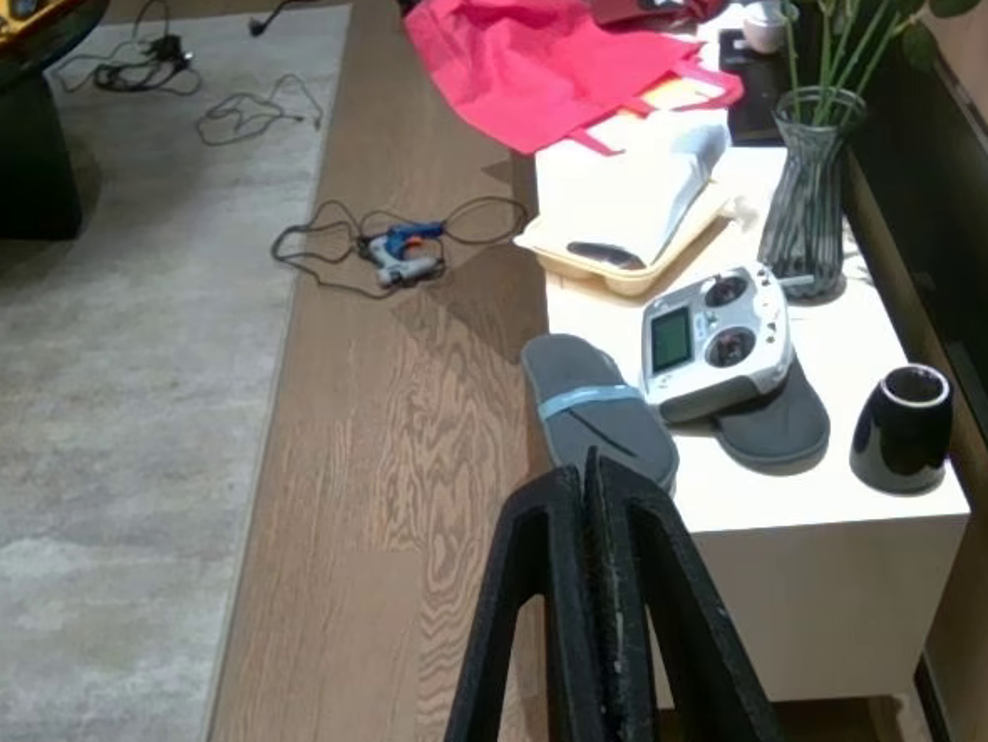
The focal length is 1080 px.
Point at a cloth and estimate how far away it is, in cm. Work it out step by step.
Position in the image: (535, 72)
Endpoints: (429, 71), (710, 71)
Span in pixels = 710 − 429 = 281 px
Actual span ≈ 42.8 cm
Depth = focal length × actual span ÷ span in pixels = 1080 × 42.8 ÷ 281 = 164.5 cm
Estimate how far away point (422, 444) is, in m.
1.725
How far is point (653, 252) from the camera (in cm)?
125.4
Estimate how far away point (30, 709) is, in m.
1.429
